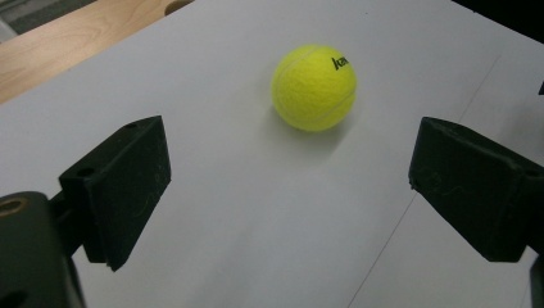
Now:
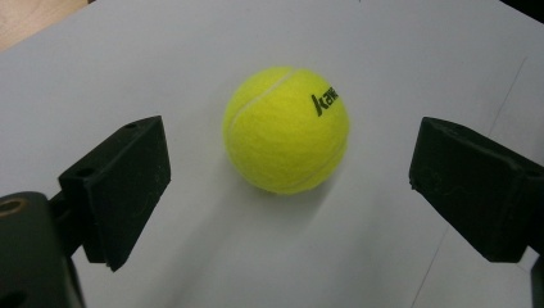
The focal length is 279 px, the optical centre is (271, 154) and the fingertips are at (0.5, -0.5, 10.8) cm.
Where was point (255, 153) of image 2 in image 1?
[296, 93]
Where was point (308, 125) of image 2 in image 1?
[329, 75]
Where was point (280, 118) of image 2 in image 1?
[312, 70]
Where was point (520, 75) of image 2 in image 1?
[494, 67]
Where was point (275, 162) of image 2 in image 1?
[308, 97]
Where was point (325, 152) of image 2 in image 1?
[340, 93]
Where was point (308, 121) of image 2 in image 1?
[329, 72]
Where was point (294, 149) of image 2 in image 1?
[320, 89]
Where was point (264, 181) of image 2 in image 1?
[301, 114]
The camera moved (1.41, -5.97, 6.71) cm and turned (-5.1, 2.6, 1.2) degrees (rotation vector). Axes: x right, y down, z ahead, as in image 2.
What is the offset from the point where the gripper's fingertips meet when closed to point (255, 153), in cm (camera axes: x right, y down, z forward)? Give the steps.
Same point in image 1: (296, 93)
Lens distortion: small
Corrected for the turn = (296, 93) rotated by (5.1, -2.6, -1.2) degrees = (282, 66)
Shift in y = 66 - 153 = -87 px
Pixels from centre = 66 - 154 = -88 px
Depth = (focal length × move down - pixels from centre × move ahead) / shift = (279 × (-5.97) - (-88) × 6.71) / (-87) = (-1665.63 - (-590.48)) / (-87) = -1075.15 / (-87) = 12.4 cm
Right of the camera = (x - centre x) × depth / focal length = (255 - 271) × 12.4 / 279 = -0.7 cm
Down from the camera = (y - centre y) × depth / focal length = (153 - 154) × 12.4 / 279 = 0.0 cm
From the fingertips = (right, down, depth) - fingertips = (-0.7, 0.0, 12.4) - (0.5, -0.5, 10.8) = (-1.2, 0.5, 1.6) cm
Between the fingers? maybe
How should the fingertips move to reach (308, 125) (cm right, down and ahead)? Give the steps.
Same point in image 1: (329, 75)
Lens distortion: small
Corrected for the turn = (329, 75) rotated by (5.1, -2.6, -1.2) degrees = (315, 47)
Shift in y = 47 - 125 = -78 px
Pixels from centre = 47 - 154 = -107 px
Depth = (focal length × move down - pixels from centre × move ahead) / shift = (279 × (-5.97) - (-107) × 6.71) / (-78) = (-1665.63 - (-717.97)) / (-78) = -947.66 / (-78) = 12.1 cm
Right of the camera = (x - centre x) × depth / focal length = (308 - 271) × 12.1 / 279 = 1.6 cm
Down from the camera = (y - centre y) × depth / focal length = (125 - 154) × 12.1 / 279 = -1.3 cm
From the fingertips = (right, down, depth) - fingertips = (1.6, -1.3, 12.1) - (0.5, -0.5, 10.8) = (1.1, -0.8, 1.3) cm
Between the fingers? no
